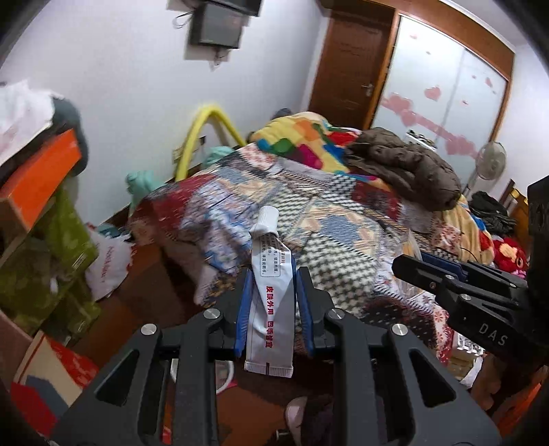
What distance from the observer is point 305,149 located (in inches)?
35.12

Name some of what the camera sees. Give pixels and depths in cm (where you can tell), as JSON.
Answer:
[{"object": "brown jacket", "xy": [405, 168], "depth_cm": 68.6}, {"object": "orange box", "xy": [37, 175]}, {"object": "patchwork blanket", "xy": [343, 219], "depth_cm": 60.9}, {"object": "white squeezed ointment tube", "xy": [270, 294], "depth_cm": 11.0}, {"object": "white plastic bag", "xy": [108, 260], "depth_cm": 66.8}]

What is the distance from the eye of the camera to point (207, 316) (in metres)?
0.075

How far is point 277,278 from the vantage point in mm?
115

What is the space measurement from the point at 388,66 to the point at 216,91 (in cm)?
179.1

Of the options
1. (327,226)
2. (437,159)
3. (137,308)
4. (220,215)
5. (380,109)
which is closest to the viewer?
(220,215)

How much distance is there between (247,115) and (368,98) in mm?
1777

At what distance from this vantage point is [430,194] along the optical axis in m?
0.609

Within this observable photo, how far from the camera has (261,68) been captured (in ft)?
4.955

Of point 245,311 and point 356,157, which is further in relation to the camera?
point 356,157

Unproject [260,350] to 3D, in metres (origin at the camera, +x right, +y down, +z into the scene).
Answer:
(-0.007, 0.067, 0.095)

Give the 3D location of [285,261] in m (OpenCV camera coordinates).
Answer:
(0.007, 0.023, 0.122)

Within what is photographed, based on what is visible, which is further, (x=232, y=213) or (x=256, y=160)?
(x=256, y=160)

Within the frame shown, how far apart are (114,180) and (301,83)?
8.393ft

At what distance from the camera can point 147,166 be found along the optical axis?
1.041 meters

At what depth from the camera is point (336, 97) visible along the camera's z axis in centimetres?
250.9

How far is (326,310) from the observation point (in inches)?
3.14

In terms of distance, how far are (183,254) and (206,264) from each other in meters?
0.122
